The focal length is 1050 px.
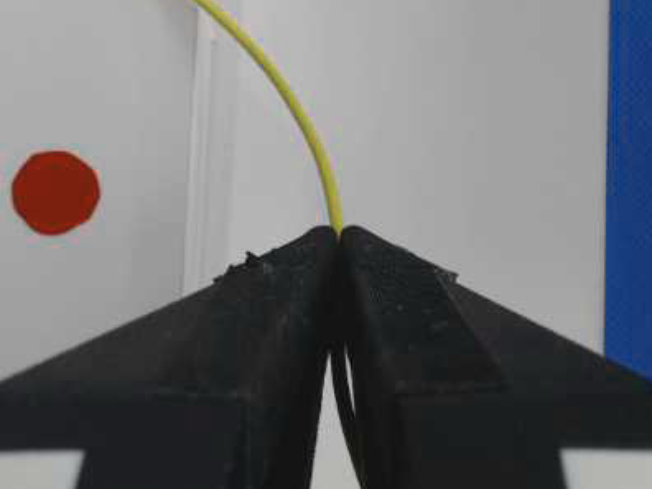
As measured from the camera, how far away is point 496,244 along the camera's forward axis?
0.22 m

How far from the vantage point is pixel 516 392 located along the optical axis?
3.03 inches

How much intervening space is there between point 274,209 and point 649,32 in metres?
0.09

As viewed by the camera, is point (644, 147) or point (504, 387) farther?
point (644, 147)

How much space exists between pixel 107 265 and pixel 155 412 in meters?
0.13

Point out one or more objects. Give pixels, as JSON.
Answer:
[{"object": "thin yellow solder", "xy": [257, 58]}]

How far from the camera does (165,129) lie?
198 millimetres

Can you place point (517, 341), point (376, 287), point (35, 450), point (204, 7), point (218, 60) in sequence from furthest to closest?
1. point (218, 60)
2. point (204, 7)
3. point (376, 287)
4. point (517, 341)
5. point (35, 450)

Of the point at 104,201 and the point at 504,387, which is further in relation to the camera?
the point at 104,201

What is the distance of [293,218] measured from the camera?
217 mm

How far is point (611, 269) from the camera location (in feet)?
0.72

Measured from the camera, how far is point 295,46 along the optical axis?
0.22 m

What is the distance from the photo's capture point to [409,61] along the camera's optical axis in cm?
21.7

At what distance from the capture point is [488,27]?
217mm

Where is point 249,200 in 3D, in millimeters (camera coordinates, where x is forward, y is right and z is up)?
(216, -16, 9)

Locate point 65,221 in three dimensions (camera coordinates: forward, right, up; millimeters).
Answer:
(199, -49, 4)

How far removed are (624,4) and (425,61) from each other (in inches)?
1.76
